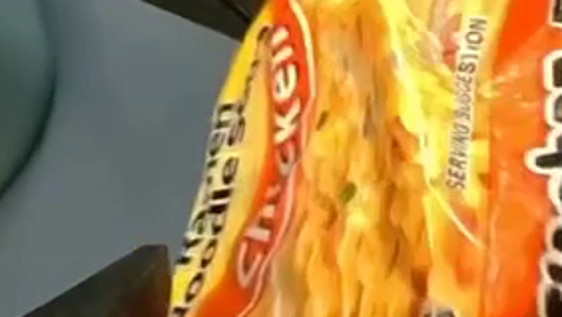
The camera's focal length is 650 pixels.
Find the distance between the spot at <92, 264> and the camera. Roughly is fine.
Around 22 cm.
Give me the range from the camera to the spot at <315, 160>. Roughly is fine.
The spot at <315, 160> sits about 10 cm away.
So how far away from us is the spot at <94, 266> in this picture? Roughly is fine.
Roughly 22 cm.
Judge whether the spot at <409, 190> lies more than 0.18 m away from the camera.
No.
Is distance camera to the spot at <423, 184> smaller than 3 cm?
No.
